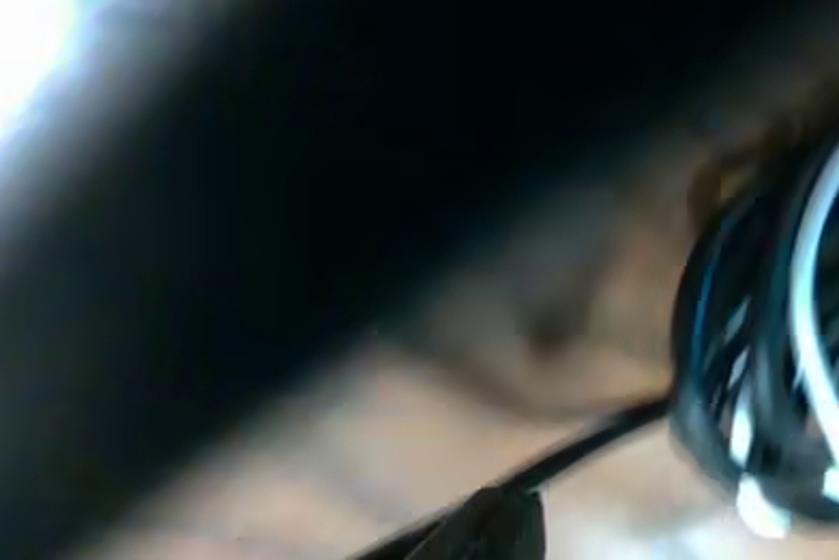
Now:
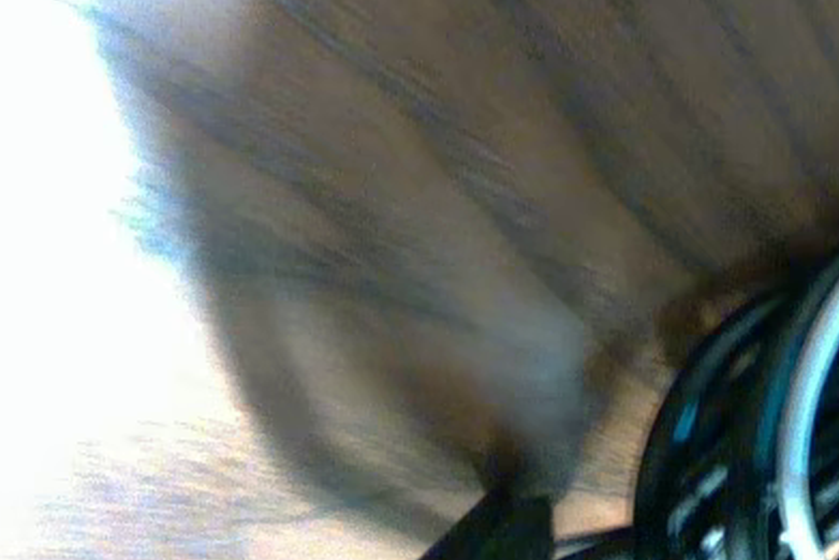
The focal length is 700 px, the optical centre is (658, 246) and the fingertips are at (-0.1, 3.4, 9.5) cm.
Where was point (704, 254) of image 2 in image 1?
[722, 137]
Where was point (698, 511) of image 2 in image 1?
[726, 347]
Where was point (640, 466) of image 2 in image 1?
[672, 330]
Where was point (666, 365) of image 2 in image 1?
[692, 232]
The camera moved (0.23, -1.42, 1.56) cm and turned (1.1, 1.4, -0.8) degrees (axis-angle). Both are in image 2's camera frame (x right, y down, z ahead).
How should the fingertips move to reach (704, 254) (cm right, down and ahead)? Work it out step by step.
In image 1: (722, 137)
Lens distortion: small
Without the rotation = (722, 137) rotated by (-1.1, -1.4, 0.8) degrees = (706, 152)
Disparity in y = 152 - 254 = -102 px
Pixels from centre = 152 - 246 = -94 px
Depth = (focal length × move down - pixels from centre × move ahead) / disparity = (700 × (-1.42) - (-94) × 1.56) / (-102) = (-994 - (-146.64)) / (-102) = -847.36 / (-102) = 8.3 cm
Right of the camera = (x - centre x) × depth / focal length = (704 - 658) × 8.3 / 700 = 0.5 cm
Down from the camera = (y - centre y) × depth / focal length = (254 - 246) × 8.3 / 700 = 0.1 cm
Offset = (right, down, depth) - fingertips = (0.5, 0.1, 8.3) - (-0.1, 3.4, 9.5) = (0.6, -3.3, -1.2) cm
Between the fingers? no
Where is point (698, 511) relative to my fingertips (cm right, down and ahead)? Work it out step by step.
In image 1: (726, 347)
Lens distortion: small
Without the rotation = (726, 347) rotated by (-1.1, -1.4, 0.8) degrees = (707, 361)
Disparity in y = 361 - 511 = -150 px
Pixels from centre = 361 - 246 = 115 px
Depth = (focal length × move down - pixels from centre × move ahead) / disparity = (700 × (-1.42) - 115 × 1.56) / (-150) = (-994 - 179.4) / (-150) = -1173.4 / (-150) = 7.8 cm
Right of the camera = (x - centre x) × depth / focal length = (698 - 658) × 7.8 / 700 = 0.4 cm
Down from the camera = (y - centre y) × depth / focal length = (511 - 246) × 7.8 / 700 = 3.0 cm
Offset = (right, down, depth) - fingertips = (0.4, 3.0, 7.8) - (-0.1, 3.4, 9.5) = (0.5, -0.4, -1.7) cm
Between the fingers? maybe
